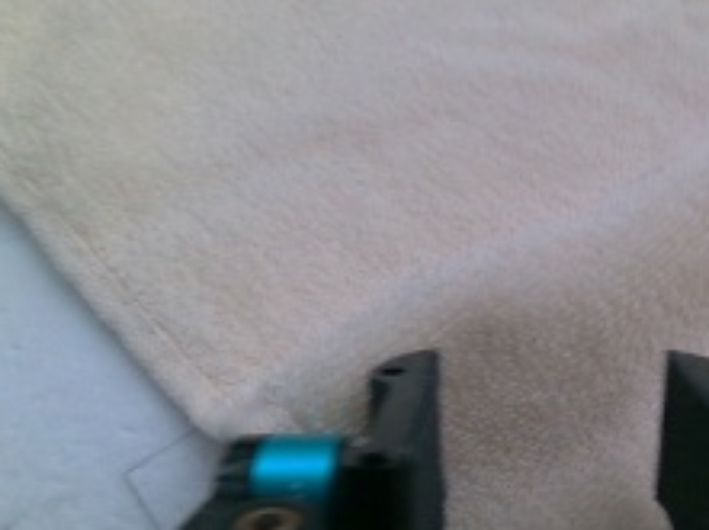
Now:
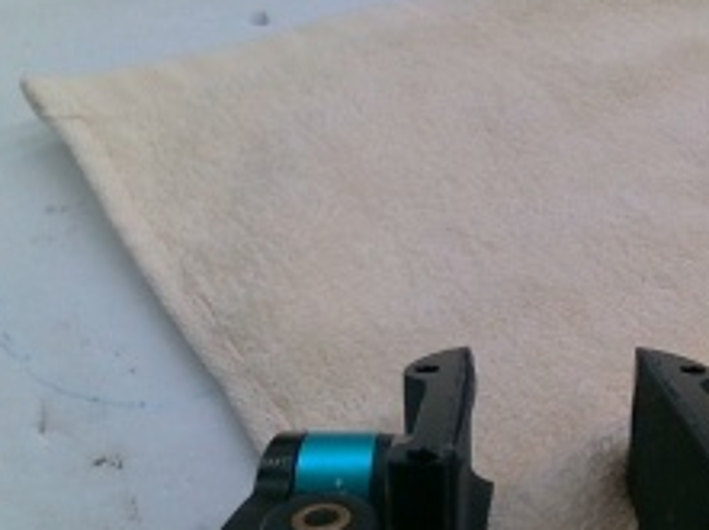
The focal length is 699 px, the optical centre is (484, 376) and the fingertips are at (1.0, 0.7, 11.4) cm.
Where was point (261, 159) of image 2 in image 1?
[62, 25]
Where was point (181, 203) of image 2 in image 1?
out of view
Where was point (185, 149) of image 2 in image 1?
out of view
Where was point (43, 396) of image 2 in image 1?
out of view
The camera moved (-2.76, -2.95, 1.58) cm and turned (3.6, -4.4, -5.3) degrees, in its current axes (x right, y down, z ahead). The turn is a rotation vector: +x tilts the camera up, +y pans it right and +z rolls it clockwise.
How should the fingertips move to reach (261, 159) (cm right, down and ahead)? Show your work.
Match in image 1: (62, 25)
Lens distortion: small
With the camera's turn undone = (62, 25) rotated by (-3.6, 4.4, 5.3) degrees = (172, 59)
Shift in y = 59 - 159 = -100 px
Pixels from centre = 59 - 376 = -317 px
Depth = (focal length * move down - pixels from centre * move ahead) / shift = (699 * (-2.95) - (-317) * 1.58) / (-100) = (-2062.05 - (-500.86)) / (-100) = -1561.19 / (-100) = 15.6 cm
Right of the camera = (x - centre x) * depth / focal length = (261 - 484) * 15.6 / 699 = -5.0 cm
Down from the camera = (y - centre y) * depth / focal length = (159 - 376) * 15.6 / 699 = -4.8 cm
Offset = (right, down, depth) - fingertips = (-5.0, -4.8, 15.6) - (1.0, 0.7, 11.4) = (-6.0, -5.5, 4.2) cm
Between the fingers? no
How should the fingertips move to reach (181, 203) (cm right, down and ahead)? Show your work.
Match in image 1: out of view, so can't triangulate
Estimated depth ≈ 15.4 cm
Right of the camera = (x - centre x) * depth / focal length = (181 - 484) * 15.4 / 699 = -6.7 cm
Down from the camera = (y - centre y) * depth / focal length = (203 - 376) * 15.4 / 699 = -3.8 cm
Offset = (right, down, depth) - fingertips = (-6.7, -3.8, 15.4) - (1.0, 0.7, 11.4) = (-7.7, -4.5, 4.0) cm
Between the fingers? no
